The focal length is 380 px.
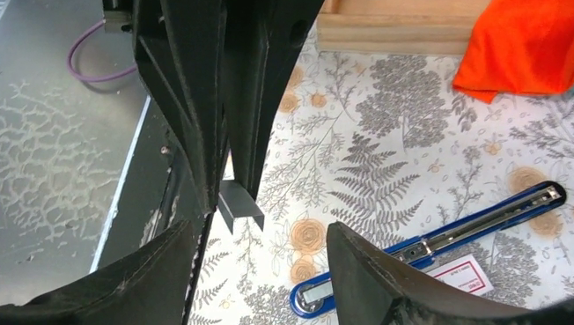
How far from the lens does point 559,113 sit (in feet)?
1.45

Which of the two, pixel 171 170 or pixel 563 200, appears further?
pixel 171 170

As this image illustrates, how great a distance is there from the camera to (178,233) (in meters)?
0.12

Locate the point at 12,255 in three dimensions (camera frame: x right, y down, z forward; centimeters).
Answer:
(-34.9, 11.8, 45.2)

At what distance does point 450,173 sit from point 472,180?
2.3 cm

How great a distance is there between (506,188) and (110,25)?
40.7cm

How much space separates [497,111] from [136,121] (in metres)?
0.45

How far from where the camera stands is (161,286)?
99mm

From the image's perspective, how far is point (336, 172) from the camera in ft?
1.47

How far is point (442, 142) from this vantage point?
1.460ft

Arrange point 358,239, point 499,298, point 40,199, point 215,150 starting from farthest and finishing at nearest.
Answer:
point 40,199
point 499,298
point 215,150
point 358,239

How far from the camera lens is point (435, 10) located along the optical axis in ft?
1.69

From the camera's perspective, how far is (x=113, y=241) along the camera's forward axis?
441mm

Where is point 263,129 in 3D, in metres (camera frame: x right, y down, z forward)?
(-0.010, -0.013, 0.155)

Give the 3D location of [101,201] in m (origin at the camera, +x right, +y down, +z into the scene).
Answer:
(-0.236, 0.049, 0.467)

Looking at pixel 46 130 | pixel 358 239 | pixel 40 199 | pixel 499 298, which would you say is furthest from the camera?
pixel 46 130

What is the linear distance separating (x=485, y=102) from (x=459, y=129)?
4.5cm

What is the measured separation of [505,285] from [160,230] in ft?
1.21

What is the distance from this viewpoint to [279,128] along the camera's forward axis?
0.48 m

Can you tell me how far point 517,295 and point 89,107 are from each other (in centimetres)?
56.9

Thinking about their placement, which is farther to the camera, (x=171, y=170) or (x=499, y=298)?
(x=171, y=170)

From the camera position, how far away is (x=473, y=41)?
0.45 metres

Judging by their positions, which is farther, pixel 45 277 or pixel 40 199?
pixel 40 199
